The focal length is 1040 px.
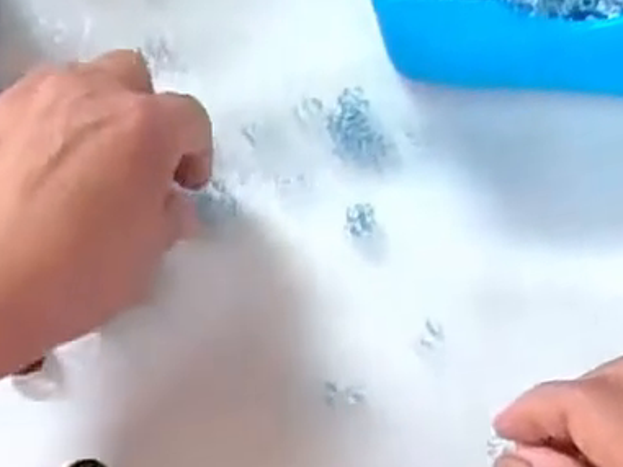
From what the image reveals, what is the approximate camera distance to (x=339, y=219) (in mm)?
393

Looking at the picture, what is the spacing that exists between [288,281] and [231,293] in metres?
0.021

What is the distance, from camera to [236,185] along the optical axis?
40.3 centimetres

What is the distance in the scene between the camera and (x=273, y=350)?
14.68 inches

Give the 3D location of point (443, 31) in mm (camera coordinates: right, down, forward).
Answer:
(49, -75, 384)

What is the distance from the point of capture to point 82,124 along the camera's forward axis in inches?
12.30

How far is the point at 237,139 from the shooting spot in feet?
1.359

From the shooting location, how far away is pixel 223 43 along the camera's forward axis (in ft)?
1.447

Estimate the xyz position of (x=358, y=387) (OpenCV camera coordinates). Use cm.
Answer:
(1.7, 5.3, 36.3)

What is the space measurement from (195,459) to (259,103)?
0.144 meters

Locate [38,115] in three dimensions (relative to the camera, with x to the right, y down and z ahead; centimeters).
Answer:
(-8.0, -3.5, 31.7)

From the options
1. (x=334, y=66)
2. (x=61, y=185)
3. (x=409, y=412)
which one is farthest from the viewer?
(x=334, y=66)

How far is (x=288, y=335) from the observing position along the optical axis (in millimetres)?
375

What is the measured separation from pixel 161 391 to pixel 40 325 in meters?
0.081

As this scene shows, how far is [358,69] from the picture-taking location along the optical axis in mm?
424

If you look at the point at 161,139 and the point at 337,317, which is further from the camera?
the point at 337,317

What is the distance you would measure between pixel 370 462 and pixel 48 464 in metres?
0.107

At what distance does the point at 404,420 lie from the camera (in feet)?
1.173

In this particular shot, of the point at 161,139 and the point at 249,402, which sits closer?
the point at 161,139

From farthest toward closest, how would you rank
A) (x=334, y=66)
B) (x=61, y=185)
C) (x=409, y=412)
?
1. (x=334, y=66)
2. (x=409, y=412)
3. (x=61, y=185)

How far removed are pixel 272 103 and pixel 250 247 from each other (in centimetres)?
6.6

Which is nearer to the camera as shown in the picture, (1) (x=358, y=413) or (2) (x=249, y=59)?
(1) (x=358, y=413)

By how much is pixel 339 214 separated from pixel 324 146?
0.103 feet
